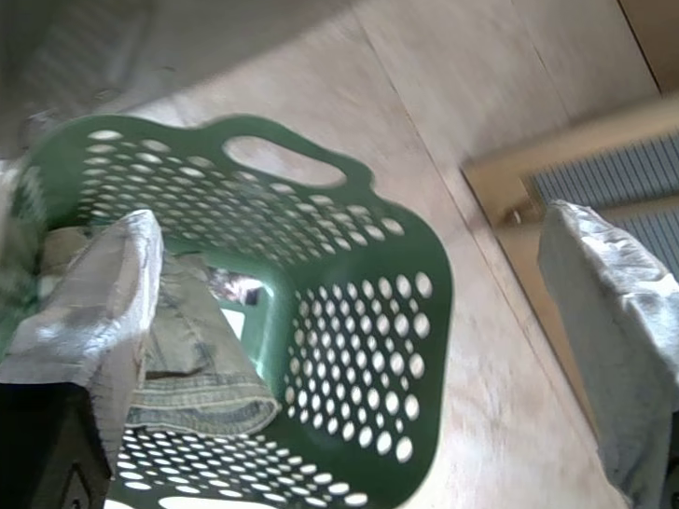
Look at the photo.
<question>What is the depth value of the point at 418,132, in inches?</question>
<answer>42.3 in, roughly.</answer>
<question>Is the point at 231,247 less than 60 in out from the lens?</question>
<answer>yes</answer>
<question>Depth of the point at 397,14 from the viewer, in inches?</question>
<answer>About 43.0 in from the camera.</answer>
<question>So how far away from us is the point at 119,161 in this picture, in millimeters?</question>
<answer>Roughly 538 mm from the viewpoint.</answer>
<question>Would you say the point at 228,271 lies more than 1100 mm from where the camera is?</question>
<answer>no</answer>
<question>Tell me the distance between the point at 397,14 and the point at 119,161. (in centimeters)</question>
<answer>I get 72.4 cm.</answer>
